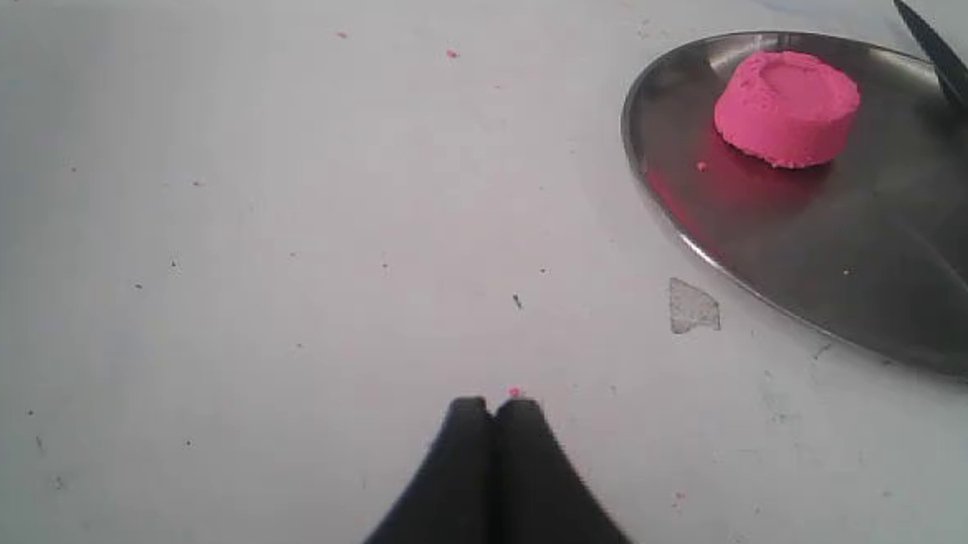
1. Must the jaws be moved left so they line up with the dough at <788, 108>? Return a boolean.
False
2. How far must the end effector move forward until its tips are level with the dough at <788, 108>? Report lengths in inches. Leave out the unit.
11.6
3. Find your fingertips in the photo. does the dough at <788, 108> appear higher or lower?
Higher
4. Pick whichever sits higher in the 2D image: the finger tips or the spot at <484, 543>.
The finger tips
